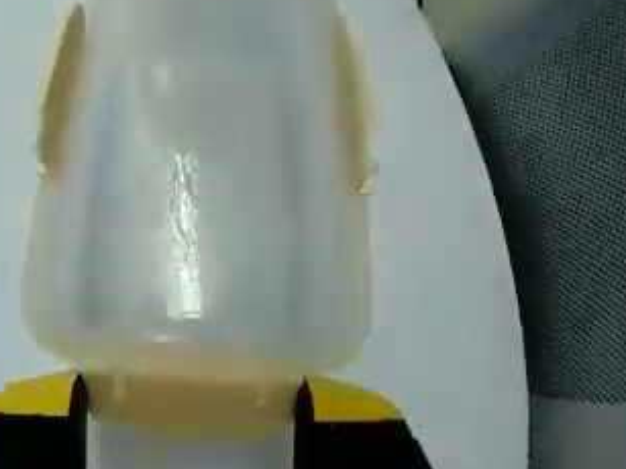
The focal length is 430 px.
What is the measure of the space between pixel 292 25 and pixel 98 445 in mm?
226

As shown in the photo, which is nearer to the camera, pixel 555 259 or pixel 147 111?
pixel 147 111

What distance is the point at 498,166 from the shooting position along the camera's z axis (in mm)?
300

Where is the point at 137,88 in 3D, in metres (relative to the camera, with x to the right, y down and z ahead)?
(-0.077, -0.065, 0.173)

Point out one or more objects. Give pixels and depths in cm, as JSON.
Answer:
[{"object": "yellow latch", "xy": [196, 392], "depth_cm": 10.8}]

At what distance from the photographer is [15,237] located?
179mm

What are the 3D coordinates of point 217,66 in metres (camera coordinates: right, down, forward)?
(-0.043, -0.078, 0.186)

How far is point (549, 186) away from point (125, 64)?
0.28 m

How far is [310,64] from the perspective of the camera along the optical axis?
0.663 feet

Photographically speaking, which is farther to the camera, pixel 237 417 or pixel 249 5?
pixel 249 5

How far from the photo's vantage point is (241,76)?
0.621ft

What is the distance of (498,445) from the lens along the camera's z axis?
0.23 m

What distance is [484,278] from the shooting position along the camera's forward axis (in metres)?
0.25

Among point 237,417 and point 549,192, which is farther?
point 549,192

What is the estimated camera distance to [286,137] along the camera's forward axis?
0.19m

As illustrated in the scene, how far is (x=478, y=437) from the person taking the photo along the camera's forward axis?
0.741 feet

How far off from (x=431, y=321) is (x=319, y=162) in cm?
11.2
